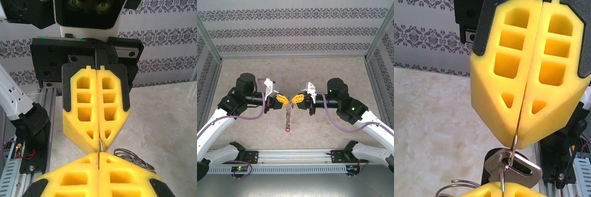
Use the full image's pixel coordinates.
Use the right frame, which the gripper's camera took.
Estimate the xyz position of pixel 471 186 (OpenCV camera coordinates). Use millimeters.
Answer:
(-41, 168, 445)

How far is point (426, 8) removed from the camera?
695 millimetres

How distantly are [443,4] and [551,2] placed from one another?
64.1 centimetres

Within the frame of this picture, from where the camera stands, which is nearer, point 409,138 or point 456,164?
point 456,164

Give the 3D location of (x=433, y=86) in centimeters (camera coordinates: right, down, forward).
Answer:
(-16.8, -3.5, 68.8)

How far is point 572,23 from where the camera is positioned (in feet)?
0.337

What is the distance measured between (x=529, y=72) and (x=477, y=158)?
17.11 inches

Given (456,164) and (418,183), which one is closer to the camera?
(418,183)

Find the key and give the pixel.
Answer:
(513,167)

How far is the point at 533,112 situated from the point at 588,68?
29 millimetres

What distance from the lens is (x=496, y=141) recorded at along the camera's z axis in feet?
1.807

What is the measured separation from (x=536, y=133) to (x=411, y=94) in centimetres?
59.7

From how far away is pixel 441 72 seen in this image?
823 mm

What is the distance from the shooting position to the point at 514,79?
95mm

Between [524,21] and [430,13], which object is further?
[430,13]

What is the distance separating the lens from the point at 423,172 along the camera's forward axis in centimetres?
46.4

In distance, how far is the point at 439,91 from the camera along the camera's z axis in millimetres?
670

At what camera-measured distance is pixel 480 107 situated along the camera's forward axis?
10.7cm
